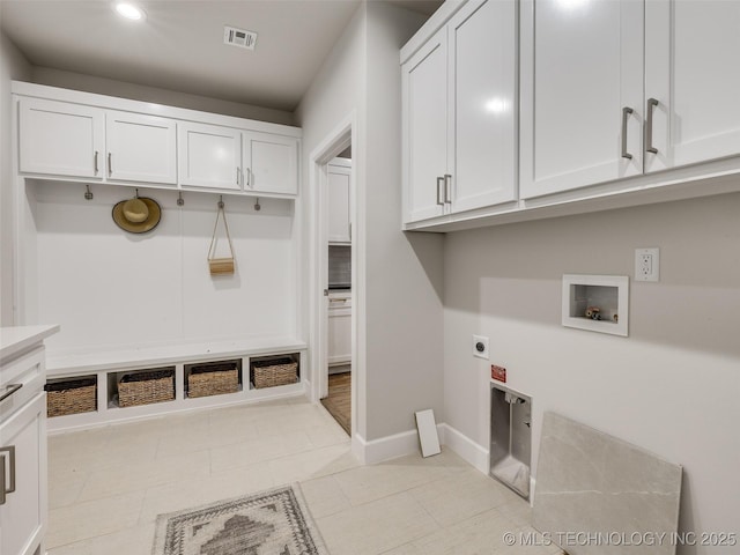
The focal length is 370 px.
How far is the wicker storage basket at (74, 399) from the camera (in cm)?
262.3
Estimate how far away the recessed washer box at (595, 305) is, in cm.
153.3
